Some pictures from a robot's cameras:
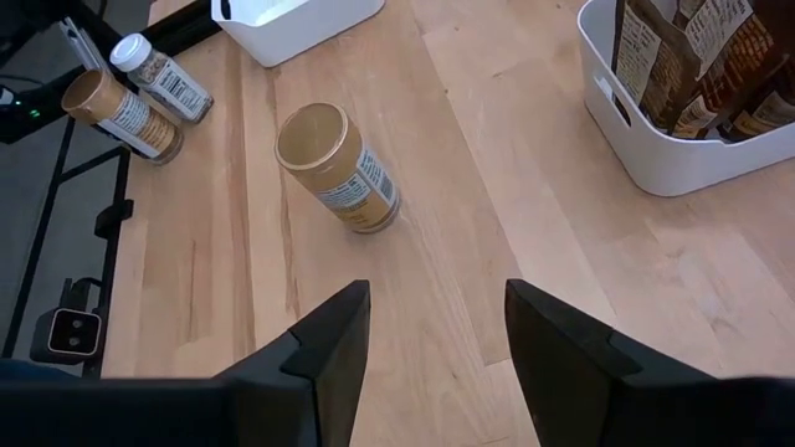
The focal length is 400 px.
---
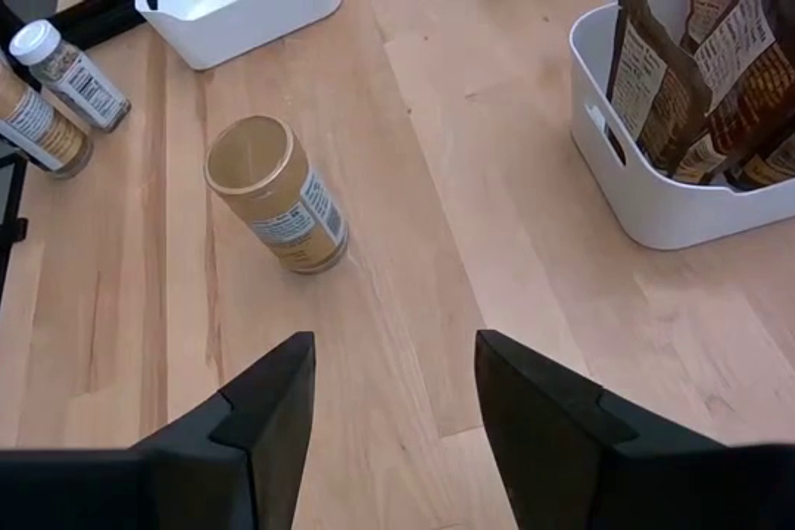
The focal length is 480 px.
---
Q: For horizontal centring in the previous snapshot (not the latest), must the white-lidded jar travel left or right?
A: right
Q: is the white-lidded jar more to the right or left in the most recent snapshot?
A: left
